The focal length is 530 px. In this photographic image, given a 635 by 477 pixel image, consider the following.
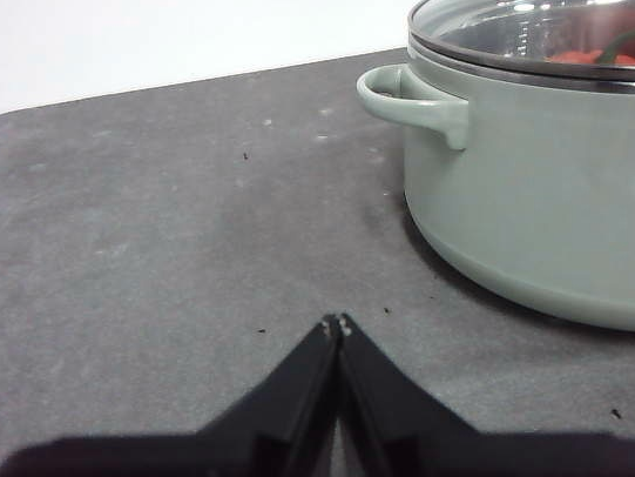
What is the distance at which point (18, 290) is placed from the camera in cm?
37.3

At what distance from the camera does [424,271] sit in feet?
1.098

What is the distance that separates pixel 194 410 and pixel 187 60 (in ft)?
1.931

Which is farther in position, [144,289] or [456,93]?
[144,289]

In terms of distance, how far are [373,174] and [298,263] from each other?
0.132 meters

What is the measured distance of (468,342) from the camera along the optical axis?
0.923 feet

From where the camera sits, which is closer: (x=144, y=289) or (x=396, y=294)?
(x=396, y=294)

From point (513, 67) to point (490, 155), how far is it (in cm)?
4.0

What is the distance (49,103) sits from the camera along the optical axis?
2.411ft

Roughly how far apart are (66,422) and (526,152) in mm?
254

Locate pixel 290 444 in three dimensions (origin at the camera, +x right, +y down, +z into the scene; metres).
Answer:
(-0.004, 0.029, 0.076)

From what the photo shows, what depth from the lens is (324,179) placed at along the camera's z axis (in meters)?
0.456

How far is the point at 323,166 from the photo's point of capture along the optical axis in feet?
1.569

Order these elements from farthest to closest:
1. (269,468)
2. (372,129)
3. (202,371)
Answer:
(372,129)
(202,371)
(269,468)

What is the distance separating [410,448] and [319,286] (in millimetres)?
277

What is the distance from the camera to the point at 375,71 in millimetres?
291

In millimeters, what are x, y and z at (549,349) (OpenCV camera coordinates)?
(118, 56, 269)

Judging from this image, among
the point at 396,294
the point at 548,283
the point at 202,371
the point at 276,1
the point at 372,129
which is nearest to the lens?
the point at 548,283

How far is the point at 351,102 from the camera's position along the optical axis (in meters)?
0.601

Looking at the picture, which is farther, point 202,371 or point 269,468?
point 202,371

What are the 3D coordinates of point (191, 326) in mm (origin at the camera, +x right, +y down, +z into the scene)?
(-74, 52, 321)

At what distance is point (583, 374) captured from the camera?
0.833 feet

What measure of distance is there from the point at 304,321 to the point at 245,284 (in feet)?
0.184
